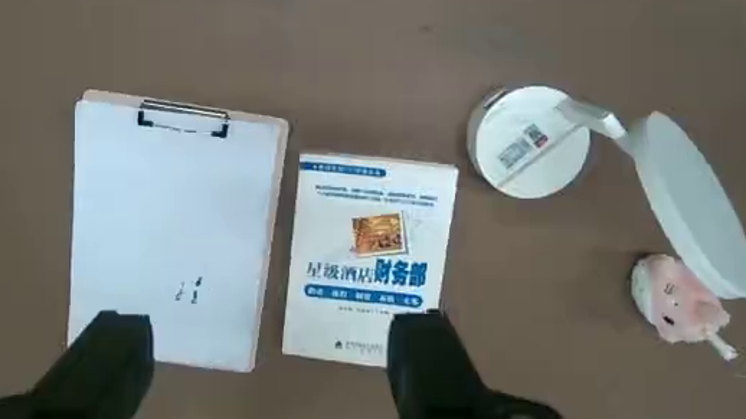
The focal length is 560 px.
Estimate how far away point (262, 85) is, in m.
0.595
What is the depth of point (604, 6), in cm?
57.3
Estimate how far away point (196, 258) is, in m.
0.632
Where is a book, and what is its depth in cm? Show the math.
Position in the image: (373, 216)
Endpoints: (291, 253), (443, 268)
Apparent size = √((443 − 291)² + (268 − 253)²) = 153 px
Actual size ≈ 17.0 cm
Distance from the camera = focal length × actual size / apparent size = 560 × 17.0 / 153 = 62.2 cm
